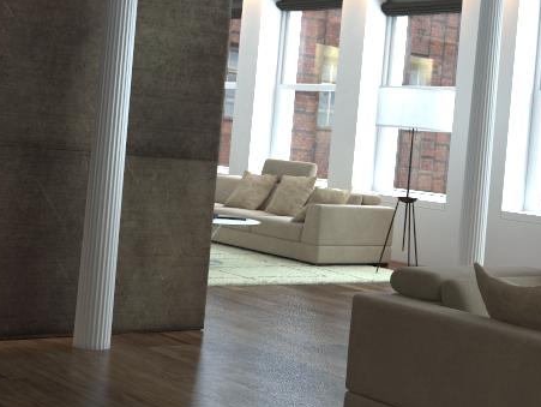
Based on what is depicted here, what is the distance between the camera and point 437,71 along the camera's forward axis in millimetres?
11261

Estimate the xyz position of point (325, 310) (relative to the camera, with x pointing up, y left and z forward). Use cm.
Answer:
(-74, -38, 749)

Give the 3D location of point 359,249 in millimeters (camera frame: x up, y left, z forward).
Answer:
(-431, -846, 10245)

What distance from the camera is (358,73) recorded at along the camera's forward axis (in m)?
11.6

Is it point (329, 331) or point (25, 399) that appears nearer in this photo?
point (25, 399)

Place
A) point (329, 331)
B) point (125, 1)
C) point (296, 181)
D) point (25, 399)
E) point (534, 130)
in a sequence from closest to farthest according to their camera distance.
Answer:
point (25, 399)
point (125, 1)
point (329, 331)
point (534, 130)
point (296, 181)

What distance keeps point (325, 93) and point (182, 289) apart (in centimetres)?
670

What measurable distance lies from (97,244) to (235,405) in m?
1.28

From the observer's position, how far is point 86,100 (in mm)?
5658

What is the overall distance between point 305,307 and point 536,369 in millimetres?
4076

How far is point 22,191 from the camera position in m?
5.48

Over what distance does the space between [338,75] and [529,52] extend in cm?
242

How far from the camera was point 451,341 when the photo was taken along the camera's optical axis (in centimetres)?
376

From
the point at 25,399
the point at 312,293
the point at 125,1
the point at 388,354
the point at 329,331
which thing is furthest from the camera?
the point at 312,293

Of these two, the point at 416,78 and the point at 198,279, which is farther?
the point at 416,78

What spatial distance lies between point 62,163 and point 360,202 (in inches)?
207

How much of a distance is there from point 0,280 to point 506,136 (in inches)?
235

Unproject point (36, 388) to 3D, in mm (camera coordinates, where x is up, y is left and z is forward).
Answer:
(-791, 1005, 4603)

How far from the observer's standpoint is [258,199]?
11.3 meters

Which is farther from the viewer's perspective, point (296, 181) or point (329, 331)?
point (296, 181)

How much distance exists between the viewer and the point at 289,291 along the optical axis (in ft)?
27.2

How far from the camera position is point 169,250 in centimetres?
610

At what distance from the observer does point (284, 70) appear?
43.2ft
